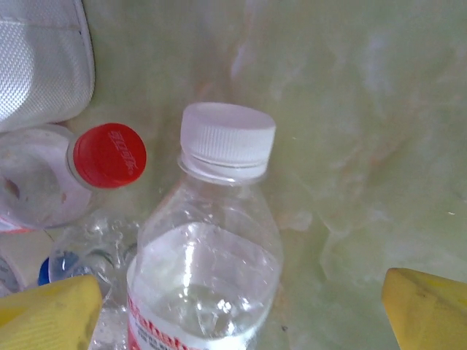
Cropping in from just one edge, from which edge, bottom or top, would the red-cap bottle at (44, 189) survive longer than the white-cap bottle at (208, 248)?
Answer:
Bottom.
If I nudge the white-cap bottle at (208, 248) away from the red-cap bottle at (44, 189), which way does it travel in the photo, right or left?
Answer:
Right.
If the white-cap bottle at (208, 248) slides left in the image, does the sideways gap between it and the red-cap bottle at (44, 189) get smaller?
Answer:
Yes.
